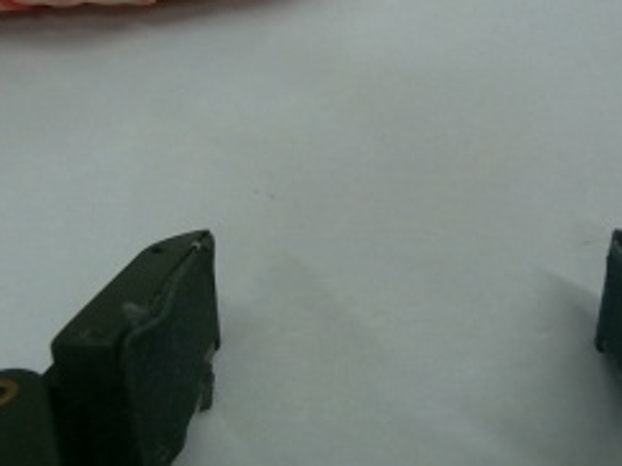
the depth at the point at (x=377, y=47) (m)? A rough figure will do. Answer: about 0.14m
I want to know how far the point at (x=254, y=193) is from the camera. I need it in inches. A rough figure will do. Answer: about 5in
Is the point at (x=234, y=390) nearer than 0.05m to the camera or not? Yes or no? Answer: no
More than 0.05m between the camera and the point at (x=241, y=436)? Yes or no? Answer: yes
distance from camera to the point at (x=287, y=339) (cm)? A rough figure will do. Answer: about 11cm
